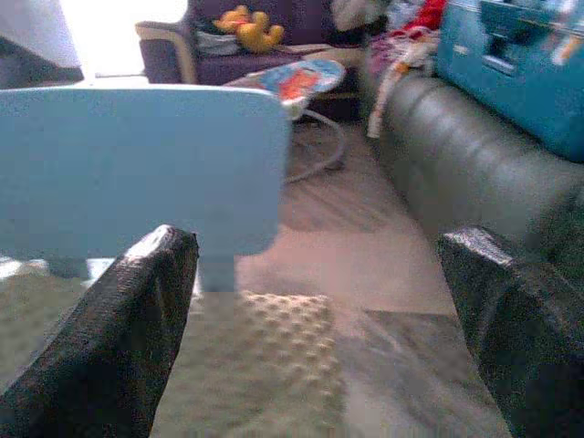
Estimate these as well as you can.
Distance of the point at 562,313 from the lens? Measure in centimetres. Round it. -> 6 cm
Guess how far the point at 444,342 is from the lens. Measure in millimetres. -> 847 mm
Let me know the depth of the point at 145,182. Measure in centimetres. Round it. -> 39 cm
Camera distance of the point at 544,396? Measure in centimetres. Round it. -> 6 cm
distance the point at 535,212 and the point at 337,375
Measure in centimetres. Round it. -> 44 cm
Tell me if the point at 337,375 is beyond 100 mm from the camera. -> yes
